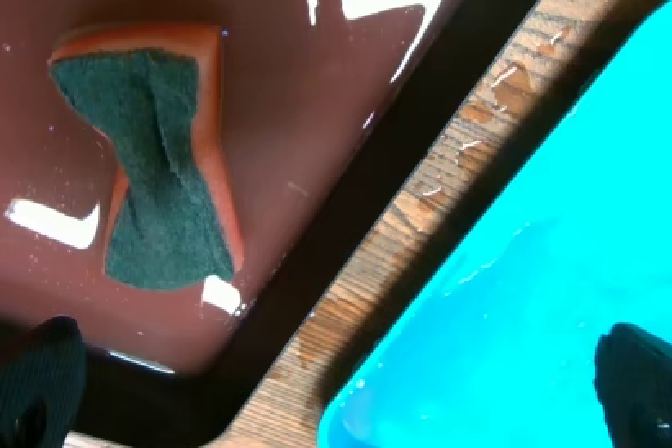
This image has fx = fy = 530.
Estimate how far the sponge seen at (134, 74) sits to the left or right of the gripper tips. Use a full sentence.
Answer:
The left/right gap between the gripper fingers and the sponge seen at (134, 74) measures 2.4in left.
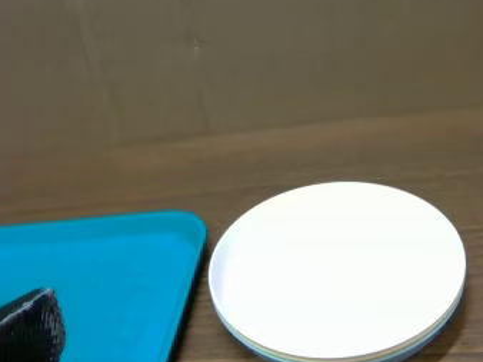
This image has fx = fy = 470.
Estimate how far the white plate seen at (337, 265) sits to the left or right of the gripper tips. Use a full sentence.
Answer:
The left/right gap between the gripper fingers and the white plate seen at (337, 265) measures 1.7in right.
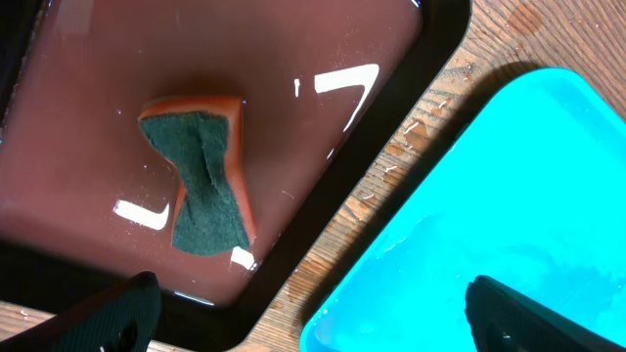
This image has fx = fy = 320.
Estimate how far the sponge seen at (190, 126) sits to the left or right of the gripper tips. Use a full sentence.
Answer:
The left/right gap between the gripper fingers and the sponge seen at (190, 126) measures 2.4in left.
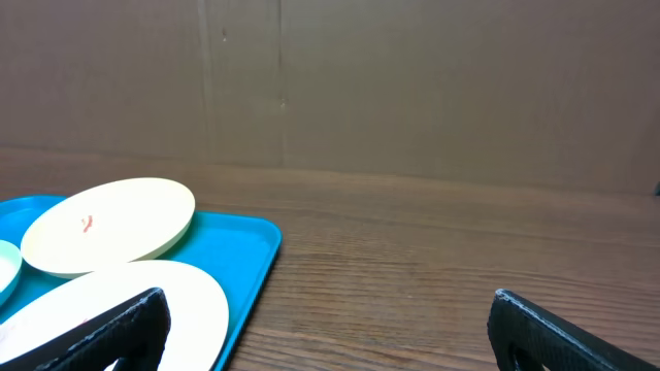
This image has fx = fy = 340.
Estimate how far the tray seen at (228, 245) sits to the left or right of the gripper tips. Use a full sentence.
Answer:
The left/right gap between the gripper fingers and the tray seen at (228, 245) measures 4.8in left.
